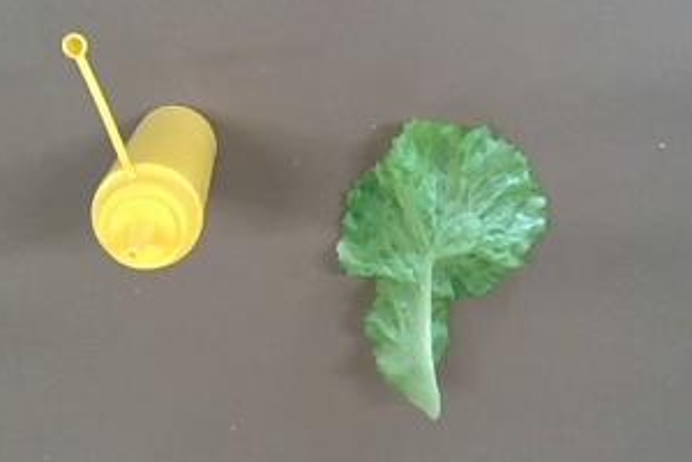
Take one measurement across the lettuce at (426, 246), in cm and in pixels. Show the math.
Real span ≈ 14.1 cm
Edges: (372, 340), (492, 132)
Span in pixels = √((492 - 372)² + (340 - 132)²) = 240 px
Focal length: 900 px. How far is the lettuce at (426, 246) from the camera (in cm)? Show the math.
Depth = focal length · real span / span in pixels = 900 · 14.1 / 240 = 52.9 cm
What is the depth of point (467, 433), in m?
0.58
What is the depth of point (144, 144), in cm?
43.2
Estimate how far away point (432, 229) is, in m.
0.51
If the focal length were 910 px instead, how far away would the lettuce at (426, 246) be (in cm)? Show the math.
Depth = focal length · real span / span in pixels = 910 · 14.1 / 240 = 53.5 cm
